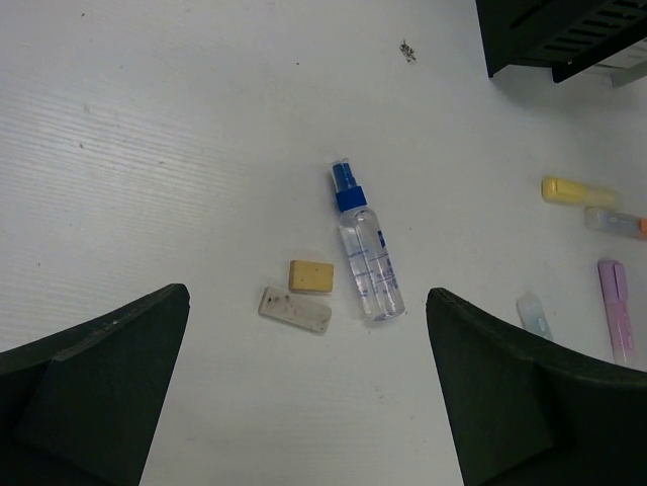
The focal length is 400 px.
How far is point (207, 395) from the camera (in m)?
0.277
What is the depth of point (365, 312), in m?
0.322
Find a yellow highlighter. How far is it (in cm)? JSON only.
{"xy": [562, 191], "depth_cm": 41.0}
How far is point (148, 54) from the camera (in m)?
0.286
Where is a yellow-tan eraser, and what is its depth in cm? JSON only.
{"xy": [308, 275], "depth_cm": 30.2}
